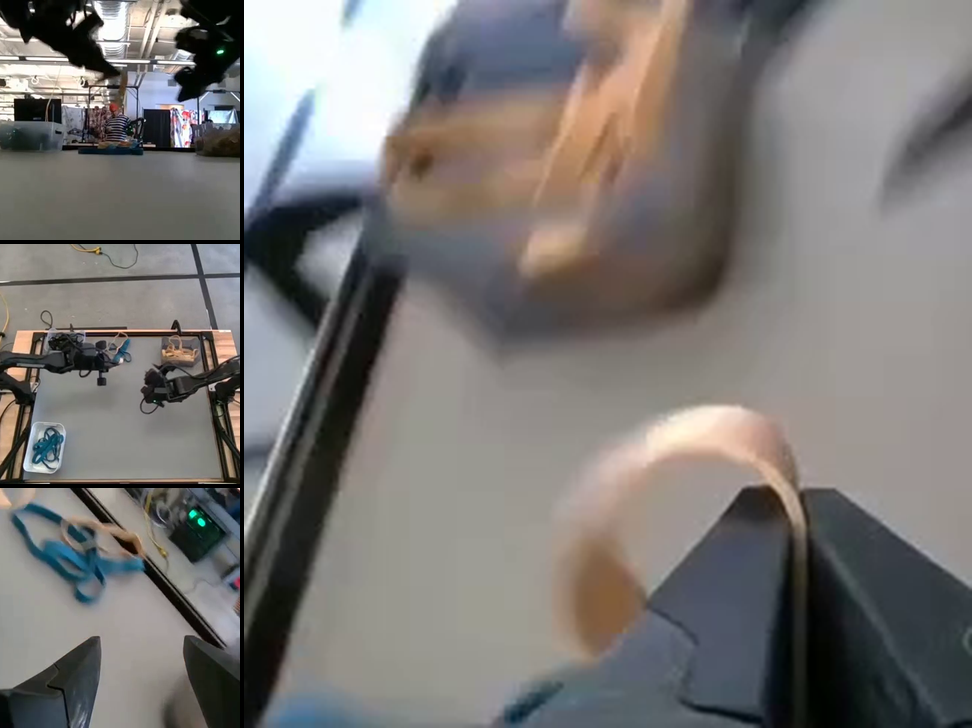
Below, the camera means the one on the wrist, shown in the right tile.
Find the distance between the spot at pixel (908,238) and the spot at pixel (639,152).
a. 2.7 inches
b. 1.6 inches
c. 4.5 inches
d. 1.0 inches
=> c. 4.5 inches
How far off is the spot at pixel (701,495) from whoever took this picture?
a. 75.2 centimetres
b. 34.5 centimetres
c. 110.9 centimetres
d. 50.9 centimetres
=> b. 34.5 centimetres
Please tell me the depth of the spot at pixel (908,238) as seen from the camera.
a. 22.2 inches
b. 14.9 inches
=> b. 14.9 inches
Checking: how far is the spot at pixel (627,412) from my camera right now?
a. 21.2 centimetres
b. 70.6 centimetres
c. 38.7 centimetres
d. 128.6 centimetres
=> c. 38.7 centimetres
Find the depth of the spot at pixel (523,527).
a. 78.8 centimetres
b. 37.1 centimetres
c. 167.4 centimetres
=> b. 37.1 centimetres
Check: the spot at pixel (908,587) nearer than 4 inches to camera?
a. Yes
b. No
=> a. Yes
